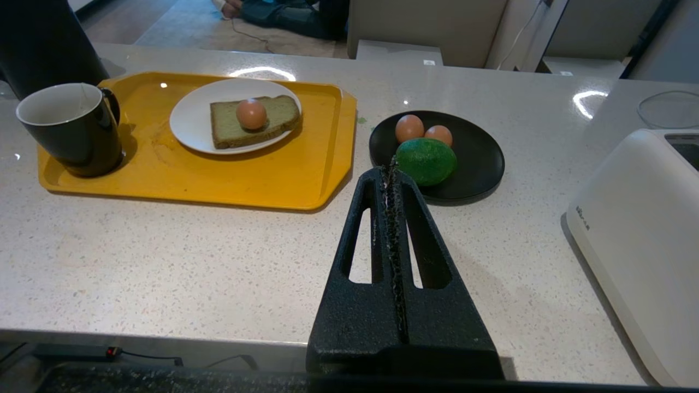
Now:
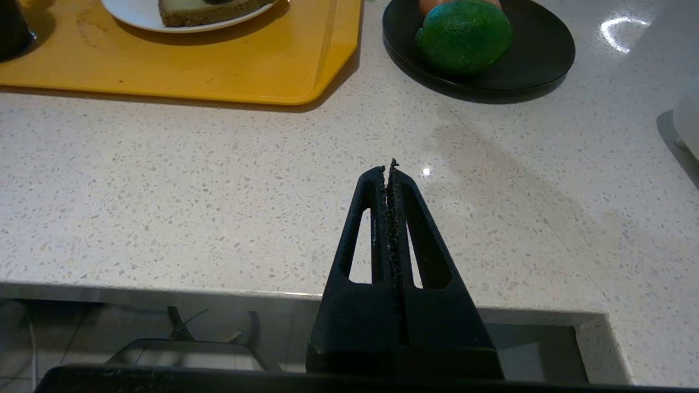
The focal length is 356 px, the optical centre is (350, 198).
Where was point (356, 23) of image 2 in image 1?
[350, 149]
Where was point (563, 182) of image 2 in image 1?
[491, 265]
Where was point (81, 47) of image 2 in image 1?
[156, 163]
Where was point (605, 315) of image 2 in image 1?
[511, 358]
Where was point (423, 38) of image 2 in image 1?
[396, 163]
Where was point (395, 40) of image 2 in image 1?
[378, 158]
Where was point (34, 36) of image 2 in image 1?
[124, 155]
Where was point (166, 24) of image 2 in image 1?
[216, 147]
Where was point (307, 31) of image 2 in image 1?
[315, 149]
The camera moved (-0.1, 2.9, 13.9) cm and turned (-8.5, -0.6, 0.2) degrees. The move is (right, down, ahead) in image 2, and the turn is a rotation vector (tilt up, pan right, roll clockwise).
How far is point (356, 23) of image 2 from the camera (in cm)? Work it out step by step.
Match in image 1: (350, 149)
Lens distortion: small
Corrected for the turn = (350, 149) rotated by (8.5, 0.6, -0.2) degrees = (354, 94)
Shift in y = 94 - 23 = 71 px
Pixels from centre = 94 - 198 = -104 px
Depth = (focal length * move down - pixels from centre * move ahead) / shift = (356 * 2.9 - (-104) * 13.9) / 71 = (1032.4 - (-1445.6)) / 71 = 2478 / 71 = 34.9 cm
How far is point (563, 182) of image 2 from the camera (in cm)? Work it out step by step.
Match in image 1: (491, 265)
Lens distortion: small
Corrected for the turn = (491, 265) rotated by (8.5, 0.6, -0.2) degrees = (493, 211)
Shift in x = 493 - 563 = -70 px
Pixels from centre = 493 - 350 = 143 px
Depth = (focal length * move right - pixels from centre * move ahead) / shift = (356 * (-0.1) - 143 * 13.9) / (-70) = (-35.6 - 1987.7) / (-70) = -2023.3 / (-70) = 28.9 cm
